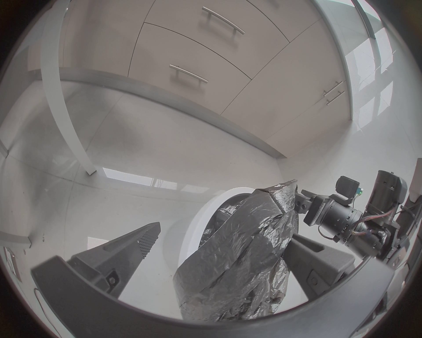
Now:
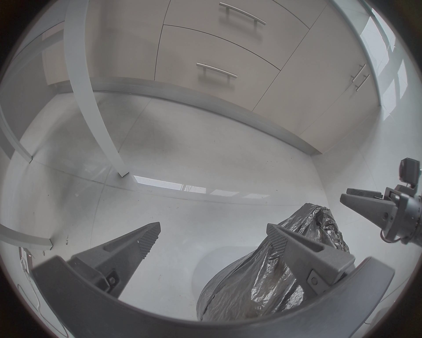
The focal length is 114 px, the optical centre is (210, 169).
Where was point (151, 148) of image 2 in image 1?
[118, 146]
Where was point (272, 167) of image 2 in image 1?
[235, 168]
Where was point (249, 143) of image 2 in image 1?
[215, 145]
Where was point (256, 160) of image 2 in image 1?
[219, 161]
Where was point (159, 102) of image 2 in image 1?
[130, 98]
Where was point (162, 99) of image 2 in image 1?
[134, 94]
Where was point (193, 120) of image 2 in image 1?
[162, 120]
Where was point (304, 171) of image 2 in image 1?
[267, 173]
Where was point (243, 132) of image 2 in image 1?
[211, 133]
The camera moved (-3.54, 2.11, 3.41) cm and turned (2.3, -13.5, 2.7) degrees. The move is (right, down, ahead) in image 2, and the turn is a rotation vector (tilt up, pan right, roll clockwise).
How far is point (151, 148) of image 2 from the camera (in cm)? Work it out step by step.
Match in image 1: (118, 146)
Lens distortion: too large to triangulate
Depth by eye: about 34.5 cm
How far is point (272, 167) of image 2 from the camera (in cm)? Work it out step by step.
Match in image 1: (235, 168)
Lens distortion: too large to triangulate
Depth by eye: about 51.5 cm
